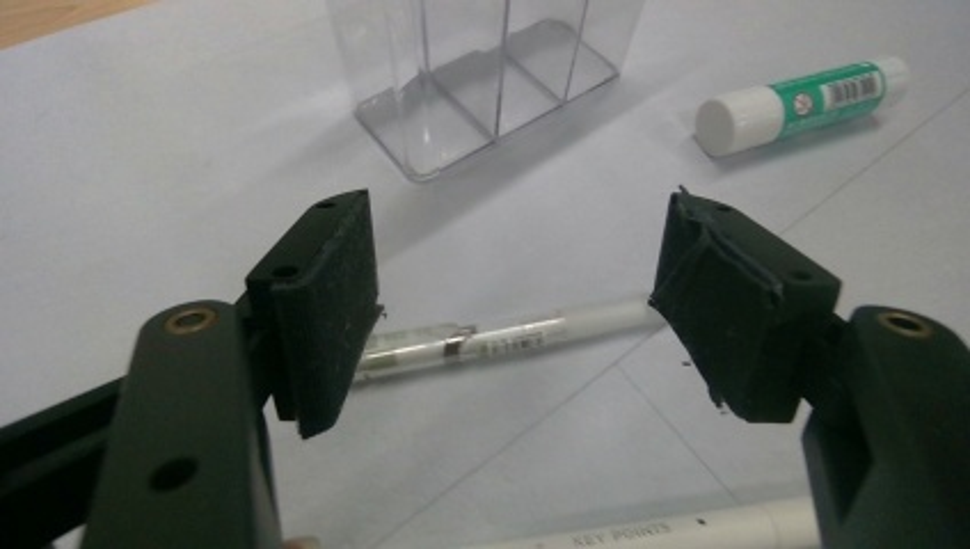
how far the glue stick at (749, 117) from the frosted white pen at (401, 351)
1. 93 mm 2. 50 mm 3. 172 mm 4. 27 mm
3.
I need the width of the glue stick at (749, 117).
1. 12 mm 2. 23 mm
2.
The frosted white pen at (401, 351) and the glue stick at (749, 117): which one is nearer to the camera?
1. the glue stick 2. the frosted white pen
2.
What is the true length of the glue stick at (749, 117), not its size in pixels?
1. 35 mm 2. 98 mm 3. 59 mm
2.
